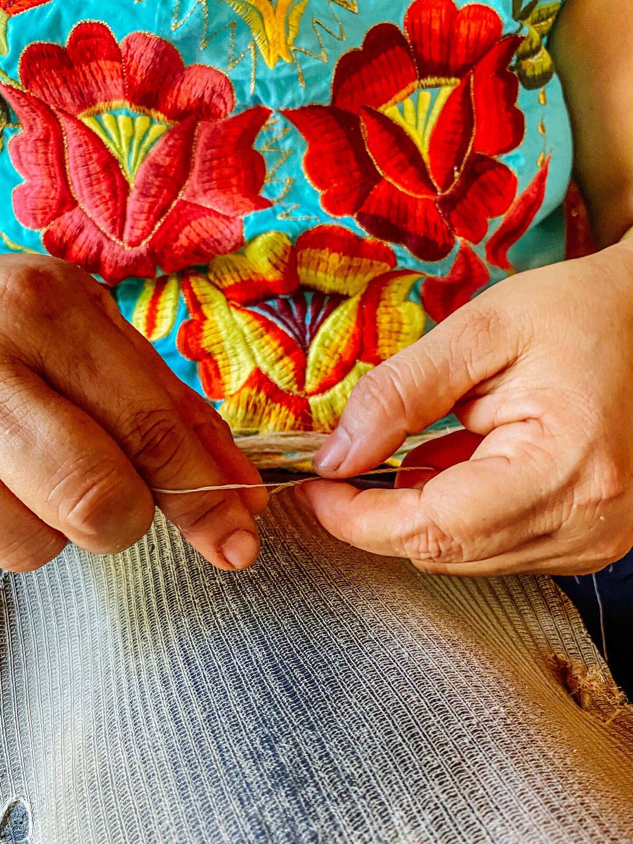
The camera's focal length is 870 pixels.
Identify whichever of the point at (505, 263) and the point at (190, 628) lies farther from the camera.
point at (505, 263)

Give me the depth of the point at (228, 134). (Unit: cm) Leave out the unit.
27

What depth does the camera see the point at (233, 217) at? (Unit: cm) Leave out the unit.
28

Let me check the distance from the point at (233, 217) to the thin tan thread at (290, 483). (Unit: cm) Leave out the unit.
9

